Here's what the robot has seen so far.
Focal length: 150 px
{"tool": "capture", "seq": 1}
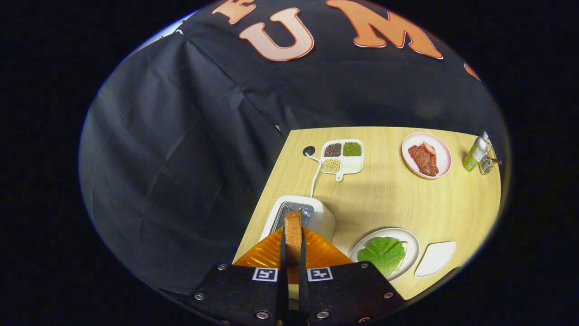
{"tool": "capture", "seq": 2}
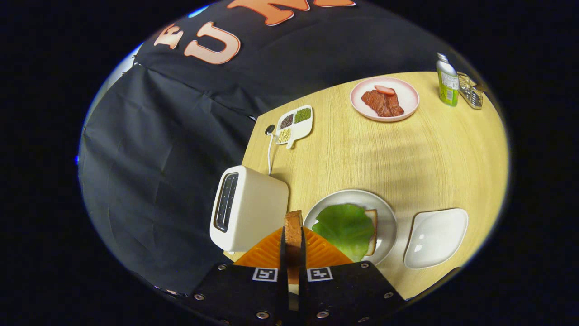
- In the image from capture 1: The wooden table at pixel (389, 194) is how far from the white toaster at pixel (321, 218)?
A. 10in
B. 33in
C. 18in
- A
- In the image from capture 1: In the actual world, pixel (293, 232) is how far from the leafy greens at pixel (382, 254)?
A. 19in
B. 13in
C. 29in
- B
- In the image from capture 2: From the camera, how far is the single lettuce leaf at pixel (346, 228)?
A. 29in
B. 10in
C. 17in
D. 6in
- B
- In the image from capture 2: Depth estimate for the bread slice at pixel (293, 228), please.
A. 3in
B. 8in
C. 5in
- C
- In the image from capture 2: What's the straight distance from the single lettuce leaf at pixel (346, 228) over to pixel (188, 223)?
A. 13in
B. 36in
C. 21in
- B
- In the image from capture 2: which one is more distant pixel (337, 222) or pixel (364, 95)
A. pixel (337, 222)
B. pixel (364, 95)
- B
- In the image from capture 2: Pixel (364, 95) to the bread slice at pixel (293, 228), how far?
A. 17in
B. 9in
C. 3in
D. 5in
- A
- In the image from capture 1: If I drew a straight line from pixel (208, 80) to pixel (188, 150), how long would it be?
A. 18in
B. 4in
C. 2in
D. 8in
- A
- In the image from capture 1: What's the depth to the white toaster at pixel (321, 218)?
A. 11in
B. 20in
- A
